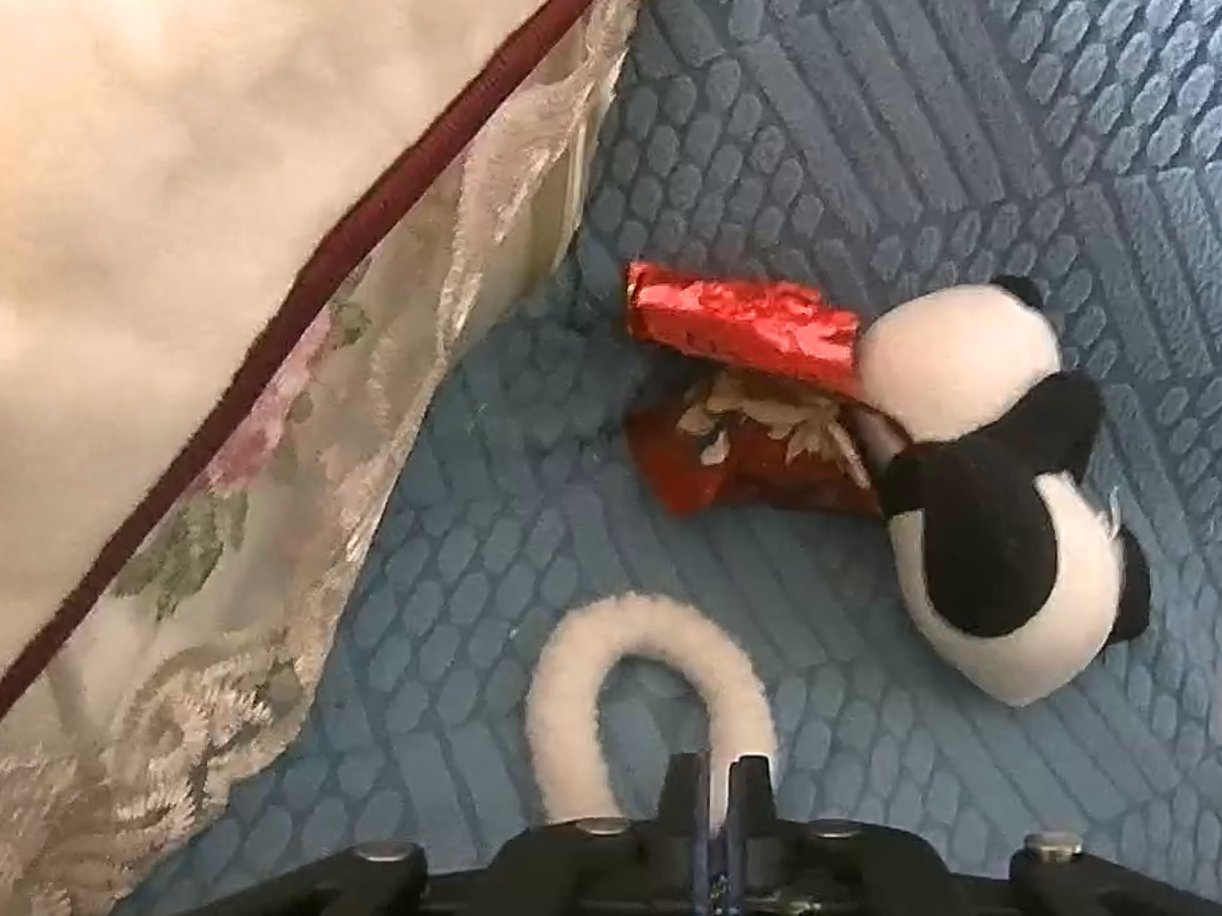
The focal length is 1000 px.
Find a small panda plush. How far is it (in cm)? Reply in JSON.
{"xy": [1015, 578], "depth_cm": 19.9}
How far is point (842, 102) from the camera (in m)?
0.226
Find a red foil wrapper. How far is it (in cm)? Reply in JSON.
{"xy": [777, 330], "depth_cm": 23.3}
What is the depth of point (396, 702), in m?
0.195
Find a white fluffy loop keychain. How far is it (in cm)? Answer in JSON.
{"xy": [637, 626], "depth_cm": 21.5}
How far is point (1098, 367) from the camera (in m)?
0.260
